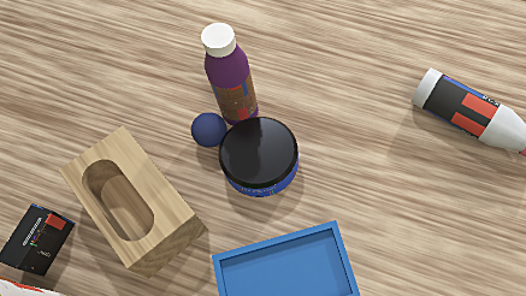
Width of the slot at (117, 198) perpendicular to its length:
1.4 inches
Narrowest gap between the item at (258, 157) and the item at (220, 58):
0.4 inches
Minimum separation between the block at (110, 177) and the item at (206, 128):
1.9 inches
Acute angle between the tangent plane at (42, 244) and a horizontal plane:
90°
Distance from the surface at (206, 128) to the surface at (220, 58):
3.6 inches
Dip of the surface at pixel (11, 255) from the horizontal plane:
0°
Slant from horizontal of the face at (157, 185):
0°
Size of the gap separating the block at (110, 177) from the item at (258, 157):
1.9 inches
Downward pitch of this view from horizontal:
64°
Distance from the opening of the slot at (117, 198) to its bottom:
1.7 inches
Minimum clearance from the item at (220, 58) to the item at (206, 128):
0.2 inches
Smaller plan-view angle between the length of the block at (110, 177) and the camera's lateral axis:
50°
